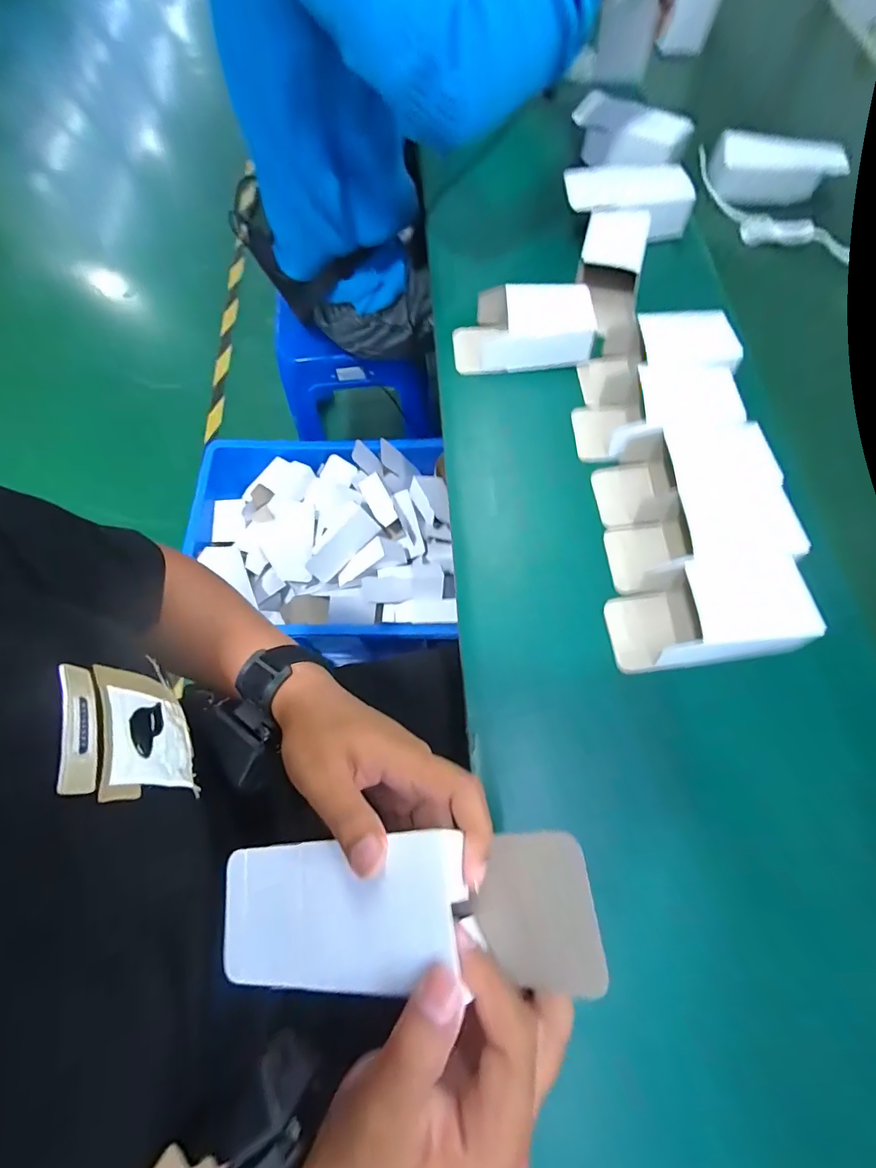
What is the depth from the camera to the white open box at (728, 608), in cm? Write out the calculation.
Opposite edges: (606, 626), (812, 597)
Real size across the view ≈ 17.2 cm
Size in pixels = √((812 - 606)² + (626 - 597)²) = 208 px
Focal length ≈ 450 px
Depth = focal length · real size / size in pixels = 450 · 17.2 / 208 = 37.2 cm
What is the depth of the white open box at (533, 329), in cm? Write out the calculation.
Opposite edges: (452, 334), (597, 325)
Real size across the view ≈ 15.7 cm
Size in pixels = √((597 - 452)² + (334 - 325)²) = 145 px
Depth = focal length · real size / size in pixels = 450 · 15.7 / 145 = 48.7 cm
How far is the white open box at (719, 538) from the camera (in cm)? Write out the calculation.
Opposite edges: (608, 564), (799, 520)
Real size across the view ≈ 17.2 cm
Size in pixels = √((799 - 608)² + (564 - 520)²) = 196 px
Depth = focal length · real size / size in pixels = 450 · 17.2 / 196 = 39.5 cm
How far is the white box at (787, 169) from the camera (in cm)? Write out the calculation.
Opposite edges: (708, 156), (848, 175)
Real size across the view ≈ 18.1 cm
Size in pixels = √((848 - 708)² + (175 - 156)²) = 141 px
Depth = focal length · real size / size in pixels = 450 · 18.1 / 141 = 57.8 cm
